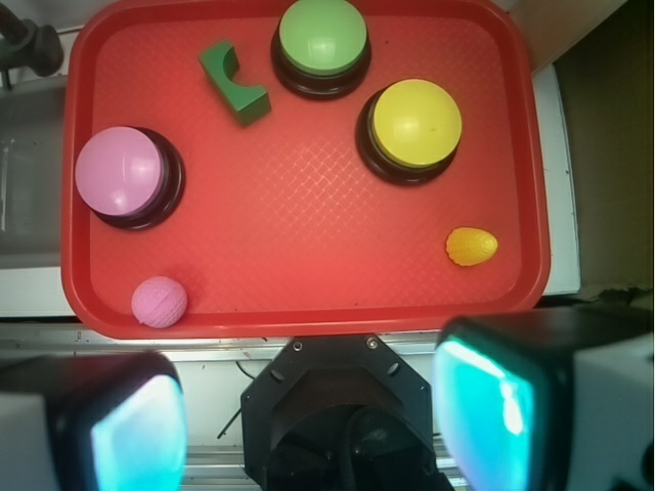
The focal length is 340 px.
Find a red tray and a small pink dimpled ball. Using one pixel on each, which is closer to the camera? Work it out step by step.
Red tray: at (307, 205), depth ≈ 31.5 cm
Small pink dimpled ball: at (160, 302), depth ≈ 26.4 cm
Depths: 26.4 < 31.5
Answer: small pink dimpled ball
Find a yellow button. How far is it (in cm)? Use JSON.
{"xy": [415, 125], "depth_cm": 28.2}
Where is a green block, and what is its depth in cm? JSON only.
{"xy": [222, 81], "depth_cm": 28.9}
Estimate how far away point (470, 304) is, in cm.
31.4
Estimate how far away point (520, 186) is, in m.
0.323
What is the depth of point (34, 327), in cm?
30.8
